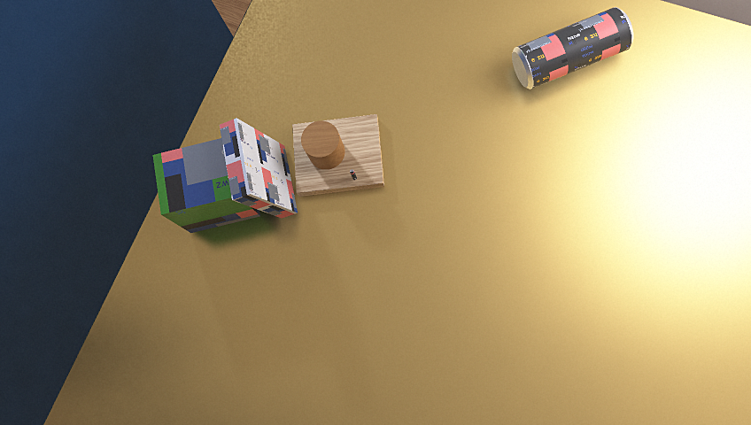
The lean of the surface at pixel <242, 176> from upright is 76 deg.
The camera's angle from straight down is 16 deg.
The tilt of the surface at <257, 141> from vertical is 15 deg.
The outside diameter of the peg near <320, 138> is 4.4cm.
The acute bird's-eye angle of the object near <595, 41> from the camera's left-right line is 21 deg.
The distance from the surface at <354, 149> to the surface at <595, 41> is 30.7cm.
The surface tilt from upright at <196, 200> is 89 deg.
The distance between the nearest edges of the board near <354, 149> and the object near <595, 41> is 17.7cm.
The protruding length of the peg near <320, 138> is 4.6cm.
